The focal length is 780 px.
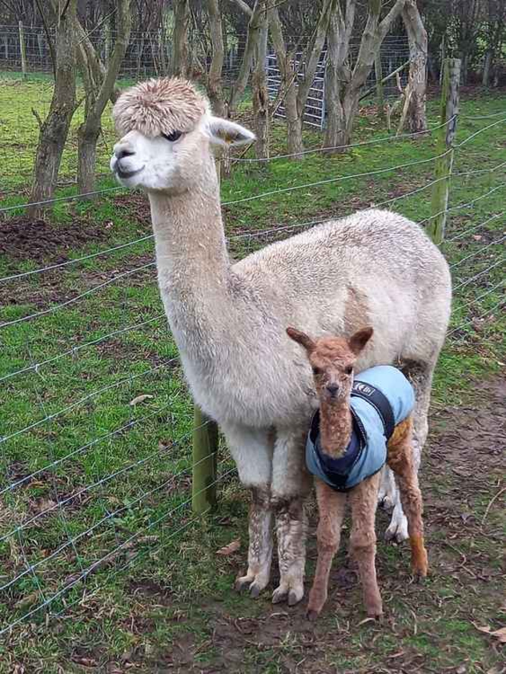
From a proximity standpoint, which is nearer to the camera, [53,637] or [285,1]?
[53,637]

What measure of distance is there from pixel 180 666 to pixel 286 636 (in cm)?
42

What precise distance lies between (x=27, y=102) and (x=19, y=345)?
42.0 feet

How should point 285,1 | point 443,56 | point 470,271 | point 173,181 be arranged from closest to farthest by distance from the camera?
1. point 173,181
2. point 470,271
3. point 285,1
4. point 443,56

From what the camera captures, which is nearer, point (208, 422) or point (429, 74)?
point (208, 422)

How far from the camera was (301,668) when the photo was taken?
2912 millimetres

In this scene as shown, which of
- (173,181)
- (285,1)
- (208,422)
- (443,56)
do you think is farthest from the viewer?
(443,56)

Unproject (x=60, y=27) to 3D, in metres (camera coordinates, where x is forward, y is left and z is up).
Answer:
(7.57, 1.86, 2.98)

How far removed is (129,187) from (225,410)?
0.94 meters

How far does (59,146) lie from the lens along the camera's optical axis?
797 cm

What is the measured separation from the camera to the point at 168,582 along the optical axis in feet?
11.0

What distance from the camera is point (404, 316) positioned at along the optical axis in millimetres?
3545

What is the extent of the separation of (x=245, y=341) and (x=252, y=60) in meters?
8.06

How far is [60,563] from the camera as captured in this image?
3430 mm

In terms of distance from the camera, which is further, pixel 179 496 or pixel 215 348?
pixel 179 496

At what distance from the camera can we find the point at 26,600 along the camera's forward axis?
3.20m

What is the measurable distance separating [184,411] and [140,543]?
1187 millimetres

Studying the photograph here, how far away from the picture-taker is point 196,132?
9.70 feet

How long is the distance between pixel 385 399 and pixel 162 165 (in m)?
1.25

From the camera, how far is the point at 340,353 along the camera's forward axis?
2902 millimetres

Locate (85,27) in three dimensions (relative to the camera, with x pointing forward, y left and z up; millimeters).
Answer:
(17828, 3810, 7040)

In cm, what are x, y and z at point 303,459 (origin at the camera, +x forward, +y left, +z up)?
(323, -21, -50)

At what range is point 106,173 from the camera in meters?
10.5
